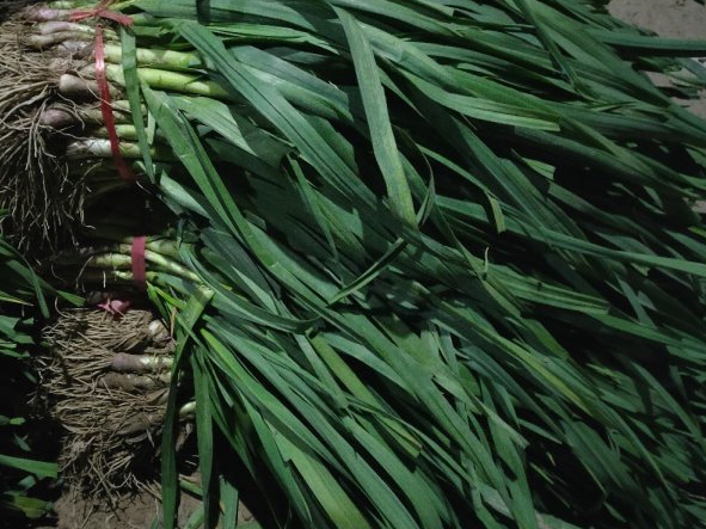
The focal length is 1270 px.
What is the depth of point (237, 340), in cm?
94.9
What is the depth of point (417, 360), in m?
0.897
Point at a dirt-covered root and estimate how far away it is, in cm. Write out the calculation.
Location: (28, 130)
Edge pixels: (8, 11), (54, 245)
Size in pixels = sqrt((54 - 8)^2 + (245 - 11)^2) = 238 px
Physical size: about 18.0 cm
Distance from the camera = focal length * physical size / size in pixels = 1270 * 18.0 / 238 = 96.1 cm
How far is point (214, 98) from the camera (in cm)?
93.5
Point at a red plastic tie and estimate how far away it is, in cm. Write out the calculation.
Location: (103, 79)
Edge pixels: (100, 0), (124, 179)
Size in pixels = sqrt((124 - 100)^2 + (179 - 0)^2) = 181 px
Physical size: about 13.5 cm
Distance from the camera = focal length * physical size / size in pixels = 1270 * 13.5 / 181 = 94.7 cm
